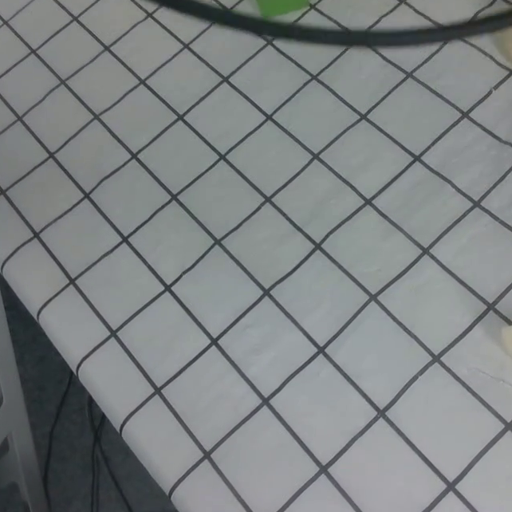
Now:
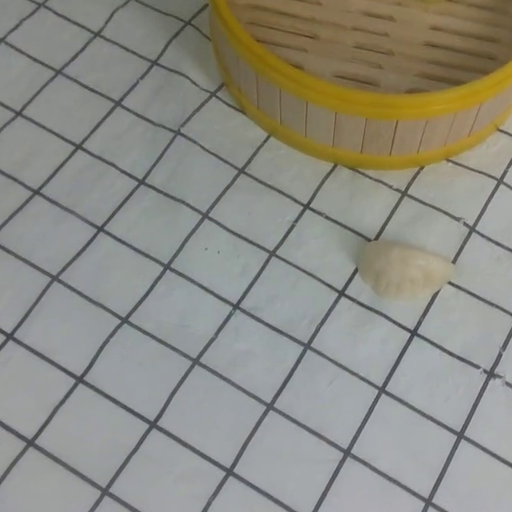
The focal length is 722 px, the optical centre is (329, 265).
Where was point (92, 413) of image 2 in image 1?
[388, 453]
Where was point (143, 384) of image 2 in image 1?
[447, 436]
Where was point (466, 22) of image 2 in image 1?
out of view
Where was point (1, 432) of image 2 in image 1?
[297, 449]
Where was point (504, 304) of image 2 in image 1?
out of view
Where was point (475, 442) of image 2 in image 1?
out of view
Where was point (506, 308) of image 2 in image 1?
out of view
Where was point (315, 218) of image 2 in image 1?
out of view
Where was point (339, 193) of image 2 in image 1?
out of view
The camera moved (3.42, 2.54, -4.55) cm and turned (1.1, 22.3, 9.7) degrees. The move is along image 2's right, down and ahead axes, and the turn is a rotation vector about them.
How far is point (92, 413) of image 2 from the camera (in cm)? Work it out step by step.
Same point in image 1: (388, 453)
Lens distortion: small
Without the rotation = (388, 453) rotated by (-1.1, -22.3, -9.7) degrees = (135, 487)
Parallax in y = 487 - 413 = 74 px
Pixels from centre = 487 - 265 = 222 px
Depth = (focal length * move down - pixels from centre * move ahead) / parallax = (722 * 2.54 - 222 * (-4.55)) / 74 = (1833.88 - (-1010.1)) / 74 = 2843.98 / 74 = 38.4 cm
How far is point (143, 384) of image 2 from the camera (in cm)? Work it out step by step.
Same point in image 1: (447, 436)
Lens distortion: small
Without the rotation = (447, 436) rotated by (-1.1, -22.3, -9.7) degrees = (192, 453)
Parallax in y = 453 - 384 = 69 px
Pixels from centre = 453 - 265 = 188 px
Depth = (focal length * move down - pixels from centre * move ahead) / parallax = (722 * 2.54 - 188 * (-4.55)) / 69 = (1833.88 - (-855.4)) / 69 = 2689.28 / 69 = 39.0 cm
